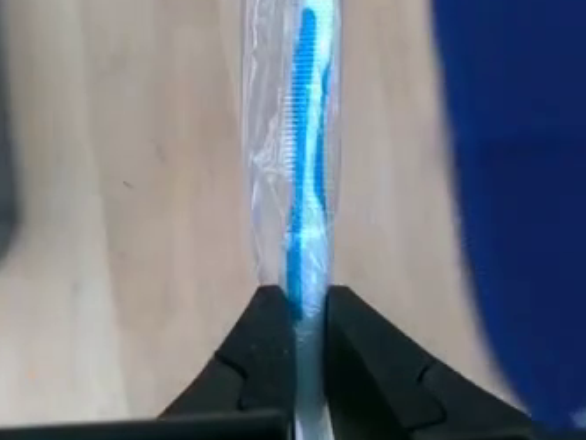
The surface at (368,409) lies at roughly 7 cm from the camera.
The camera is separated from the surface at (384,23) by 18 cm.
The surface at (0,419) sits 18 cm from the camera.
In camera coordinates, the surface at (481,185) has a depth of 17 cm.
The camera sees the surface at (39,219) at a depth of 18 cm.
A straight line from the surface at (481,185) to the surface at (0,419) would be 16 cm long.
The surface at (382,189) lies at roughly 17 cm from the camera.
